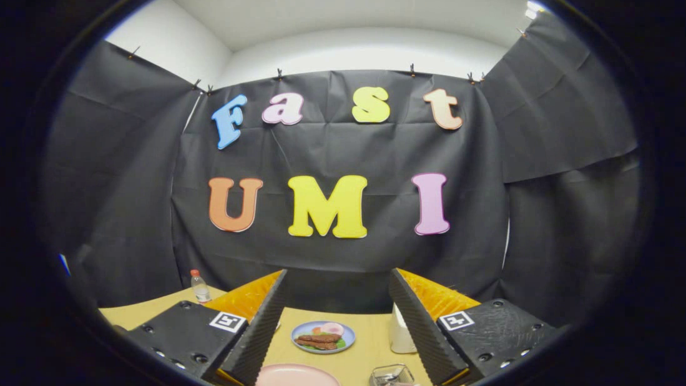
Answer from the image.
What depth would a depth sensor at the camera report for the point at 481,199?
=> About 75.0 centimeters
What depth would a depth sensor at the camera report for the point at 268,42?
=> About 140.1 centimeters
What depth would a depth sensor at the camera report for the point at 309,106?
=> About 94.0 centimeters
